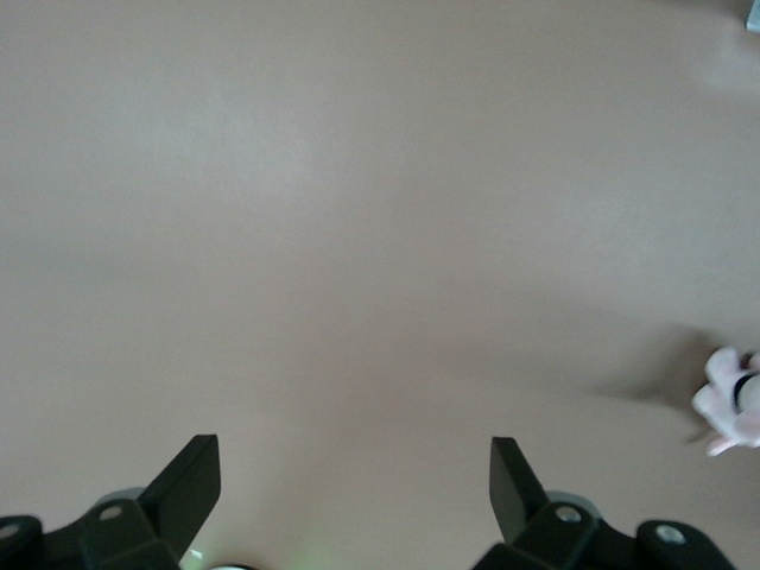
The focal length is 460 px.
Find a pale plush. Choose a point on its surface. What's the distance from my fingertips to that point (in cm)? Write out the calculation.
Where the fingertips would meet: pixel (354, 464), depth ~ 16.4 cm
Pale plush: pixel (730, 404), depth ~ 58.3 cm
Ahead = object depth - fingertip depth = 58.3 - 16.4 = 41.9 cm
Right of the fingertips ~ 45.4 cm
Down from the fingertips ~ 8.4 cm
Straight-line distance = sqrt(ahead**2 + right**2 + down**2) = sqrt(41.9**2 + 45.4**2 + 8.4**2) = 62.3 cm
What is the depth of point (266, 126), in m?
0.59
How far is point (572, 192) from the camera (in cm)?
59.9
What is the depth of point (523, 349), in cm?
63.6
